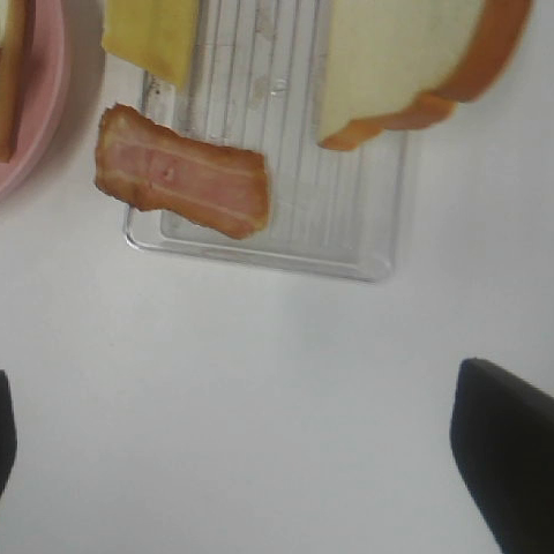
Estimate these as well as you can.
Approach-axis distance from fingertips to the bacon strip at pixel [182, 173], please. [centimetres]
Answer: 19.0
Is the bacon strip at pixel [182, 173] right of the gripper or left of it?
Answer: left
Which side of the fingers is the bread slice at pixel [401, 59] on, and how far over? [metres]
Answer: 0.075 to the right
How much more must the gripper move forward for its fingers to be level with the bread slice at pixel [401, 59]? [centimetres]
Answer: 15.1
